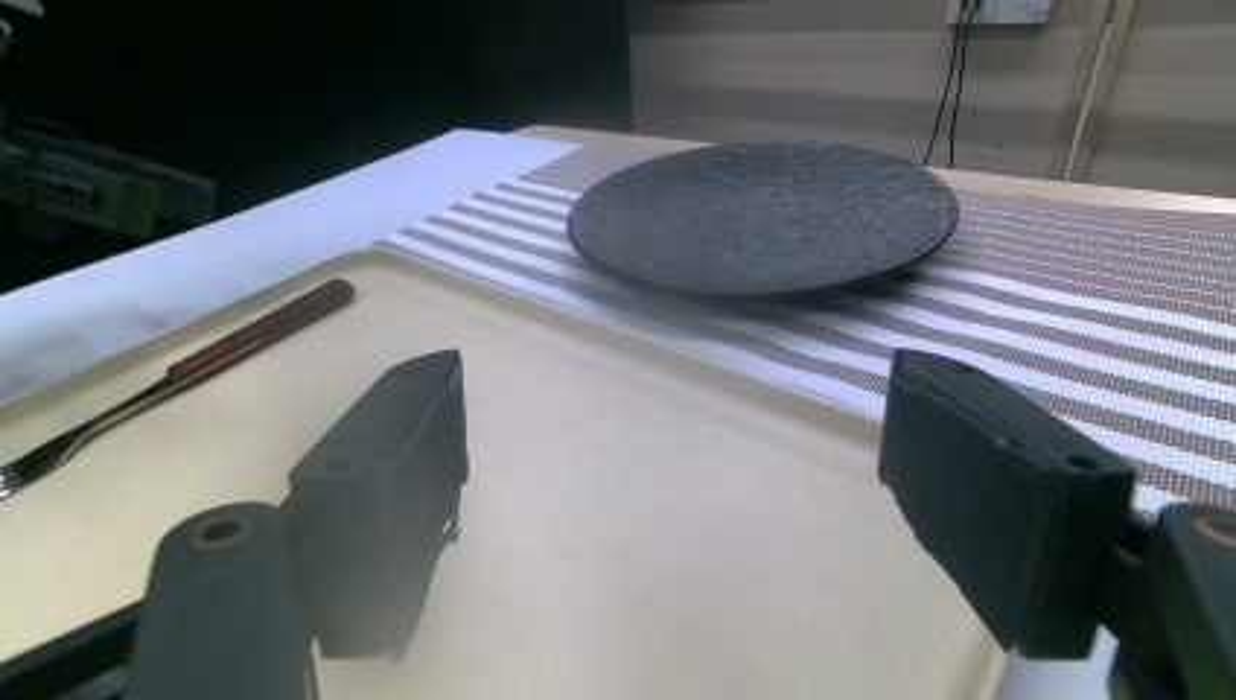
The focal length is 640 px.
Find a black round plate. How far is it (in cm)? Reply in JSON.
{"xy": [736, 220], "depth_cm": 37.4}
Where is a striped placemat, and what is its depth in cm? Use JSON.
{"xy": [1074, 296], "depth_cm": 28.1}
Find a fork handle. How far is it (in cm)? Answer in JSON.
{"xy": [333, 293], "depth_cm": 34.9}
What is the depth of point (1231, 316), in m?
0.254
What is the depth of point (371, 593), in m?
0.068
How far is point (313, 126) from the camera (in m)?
0.852
